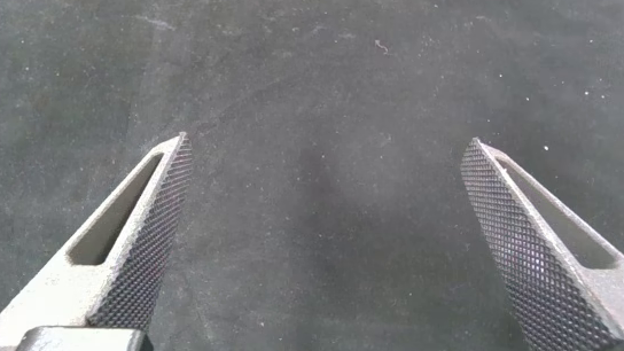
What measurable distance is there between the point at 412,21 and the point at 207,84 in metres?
0.144

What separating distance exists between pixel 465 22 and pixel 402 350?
211 millimetres

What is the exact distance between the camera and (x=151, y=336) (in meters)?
0.176

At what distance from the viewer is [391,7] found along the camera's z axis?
0.839 feet

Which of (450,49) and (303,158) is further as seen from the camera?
(450,49)

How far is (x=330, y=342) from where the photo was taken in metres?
0.179

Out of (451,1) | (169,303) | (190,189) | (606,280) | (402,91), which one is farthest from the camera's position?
(451,1)

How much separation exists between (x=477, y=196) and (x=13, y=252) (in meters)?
0.219

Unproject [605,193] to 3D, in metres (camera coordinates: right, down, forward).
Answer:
(0.165, 0.010, 0.214)

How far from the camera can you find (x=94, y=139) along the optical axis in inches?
8.25

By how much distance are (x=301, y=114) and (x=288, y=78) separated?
1.04 inches

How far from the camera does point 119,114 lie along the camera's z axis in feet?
0.709

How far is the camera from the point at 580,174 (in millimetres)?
218

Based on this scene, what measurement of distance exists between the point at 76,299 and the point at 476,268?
0.596 ft

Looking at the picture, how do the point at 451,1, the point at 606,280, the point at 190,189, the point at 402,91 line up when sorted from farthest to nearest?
the point at 451,1
the point at 402,91
the point at 190,189
the point at 606,280

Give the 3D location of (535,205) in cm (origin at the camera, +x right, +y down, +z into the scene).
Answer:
(6.1, 0.8, 10.3)

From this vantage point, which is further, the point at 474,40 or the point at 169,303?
the point at 474,40

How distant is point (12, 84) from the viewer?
8.65 inches

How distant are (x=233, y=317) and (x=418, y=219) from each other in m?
0.108

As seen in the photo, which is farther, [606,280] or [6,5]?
[6,5]

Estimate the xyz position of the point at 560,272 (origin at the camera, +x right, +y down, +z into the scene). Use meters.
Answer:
(0.056, 0.022, 0.085)

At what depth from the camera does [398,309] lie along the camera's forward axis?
18.7 cm

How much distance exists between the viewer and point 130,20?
24.1 centimetres
